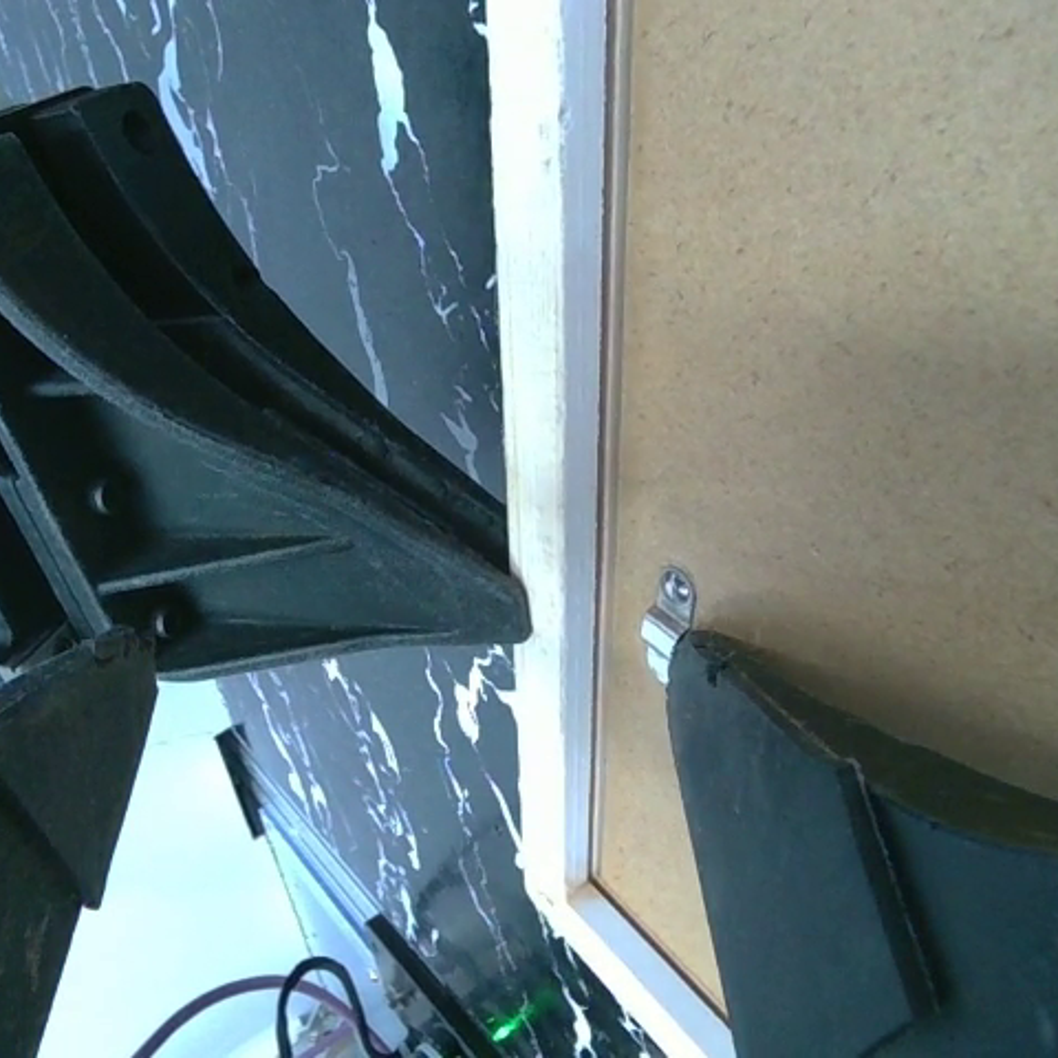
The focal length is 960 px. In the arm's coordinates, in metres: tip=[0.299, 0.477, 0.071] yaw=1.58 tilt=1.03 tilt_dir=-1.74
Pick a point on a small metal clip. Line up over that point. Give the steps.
Small metal clip: pixel (675, 605)
Going straight down, the gripper lands at: (592, 564)
Offset right in the picture ≈ 0.018 m
Offset up in the picture ≈ 0.005 m (as if seen from straight overhead; perspective puts the point's pixel below the landing spot)
Picture right, in the arm's axes = (cos(yaw), sin(yaw)) = (cos(1.58), sin(1.58)) = (-0.009, 1.000)
Picture up, in the arm's axes = (-sin(yaw), cos(yaw)) = (-1.000, -0.009)
Move = offset right * picture right + offset up * picture up = 0.018 * (-0.009, 1.000) + 0.005 * (-1.000, -0.009) = (-0.005, 0.018) m
Target = tip + move = (0.299, 0.477) + (-0.005, 0.018) = (0.294, 0.495) m
Distance to move = sqrt((-0.005)^2 + 0.018^2) = 0.019 m
Lined up before the move (within 0.02 m)? 0.019 < 0.02, so yes
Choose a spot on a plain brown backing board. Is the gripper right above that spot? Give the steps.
Plain brown backing board: pixel (999, 419)
Going straight down, the gripper lands at: (592, 564)
Offset right in the picture ≈ 0.052 m
Offset up in the picture ≈ 0.058 m
Picture right, in the arm's axes = (cos(yaw), sin(yaw)) = (cos(1.58), sin(1.58)) = (-0.009, 1.000)
Picture up, in the arm's axes = (-sin(yaw), cos(yaw)) = (-1.000, -0.009)
Move = offset right * picture right + offset up * picture up = 0.052 * (-0.009, 1.000) + 0.058 * (-1.000, -0.009) = (-0.058, 0.051) m
Target = tip + move = (0.299, 0.477) + (-0.058, 0.051) = (0.241, 0.528) m
Distance to move = sqrt((-0.058)^2 + 0.051^2) = 0.077 m
Lined up (within 0.02 m)? 0.077 >= 0.02, so no
